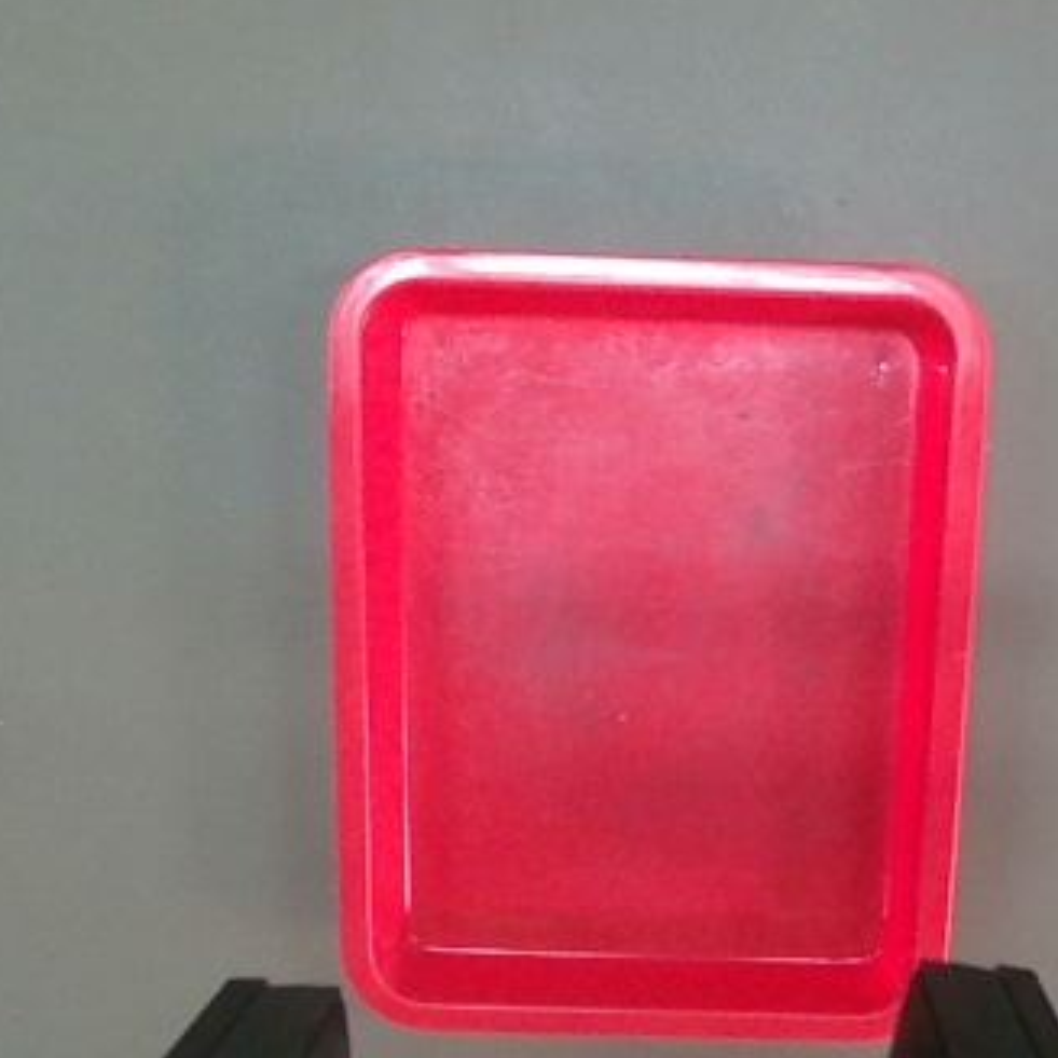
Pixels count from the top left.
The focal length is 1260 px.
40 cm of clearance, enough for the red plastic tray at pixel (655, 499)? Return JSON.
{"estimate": true}
